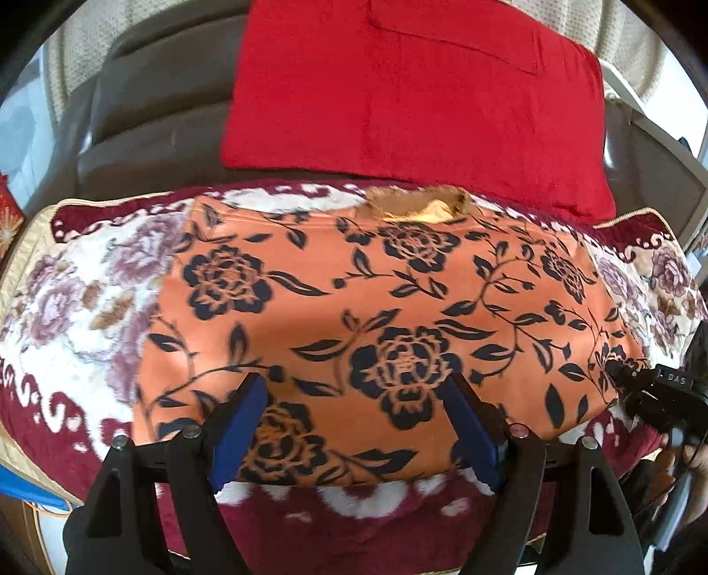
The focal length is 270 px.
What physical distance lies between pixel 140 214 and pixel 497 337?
0.515m

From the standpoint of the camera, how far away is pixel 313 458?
0.141 meters

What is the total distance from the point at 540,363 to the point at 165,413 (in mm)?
266

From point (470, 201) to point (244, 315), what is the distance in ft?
0.912

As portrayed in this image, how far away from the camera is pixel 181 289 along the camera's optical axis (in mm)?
186

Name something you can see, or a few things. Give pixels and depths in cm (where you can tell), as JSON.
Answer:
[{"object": "floral blanket", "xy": [75, 309]}, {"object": "red cushion", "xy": [421, 89], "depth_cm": 36.0}]

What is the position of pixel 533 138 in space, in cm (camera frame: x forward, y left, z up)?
(37.8, -35.8, 32.3)

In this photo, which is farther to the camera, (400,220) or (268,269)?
(400,220)

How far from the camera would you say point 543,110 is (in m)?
0.351

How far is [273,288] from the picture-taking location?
0.207 m

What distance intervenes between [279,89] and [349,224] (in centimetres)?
31.6

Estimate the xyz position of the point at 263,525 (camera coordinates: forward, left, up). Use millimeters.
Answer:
(126, 58, -146)

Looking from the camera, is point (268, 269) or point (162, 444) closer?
point (162, 444)

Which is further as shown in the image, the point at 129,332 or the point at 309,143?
the point at 309,143

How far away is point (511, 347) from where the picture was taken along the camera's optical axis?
0.580 feet

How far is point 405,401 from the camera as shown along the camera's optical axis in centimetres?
16.5

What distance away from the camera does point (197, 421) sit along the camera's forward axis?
0.139 m

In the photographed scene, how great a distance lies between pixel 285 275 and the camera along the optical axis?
0.218 m
